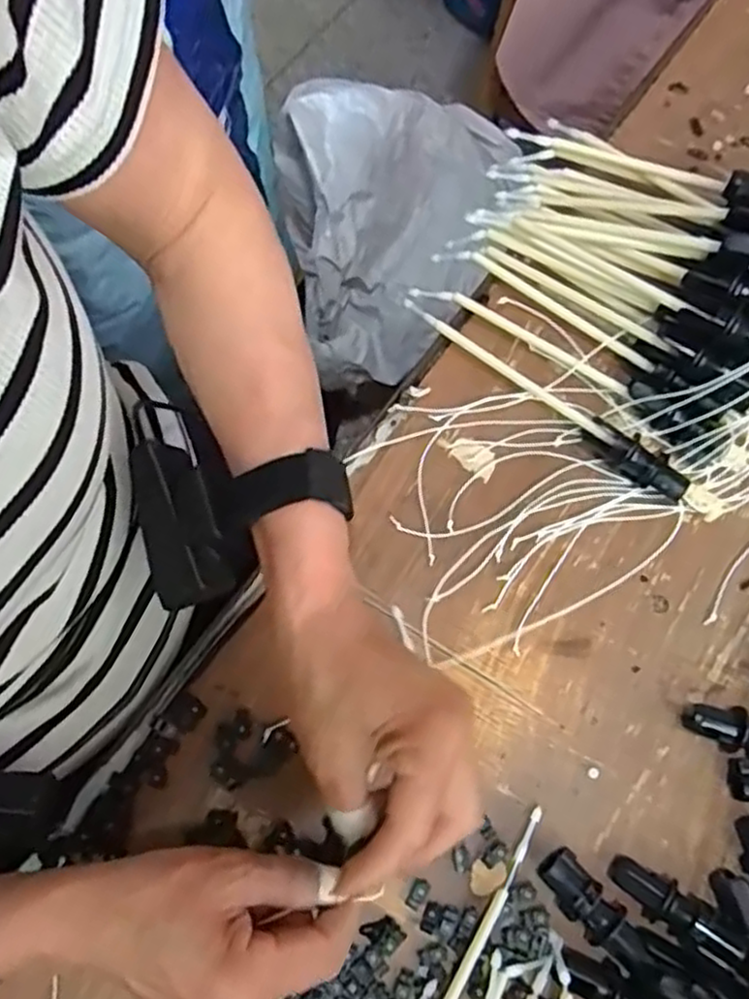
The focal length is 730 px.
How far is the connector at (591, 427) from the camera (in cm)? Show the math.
Opposite edges: (459, 304), (722, 508)
Actual size ≈ 20.0 cm
Size in the image = √((722 − 459)² + (508 − 304)²) = 333 px
Depth = focal length × actual size ÷ size in the image = 730 × 20.0 ÷ 333 = 43.8 cm
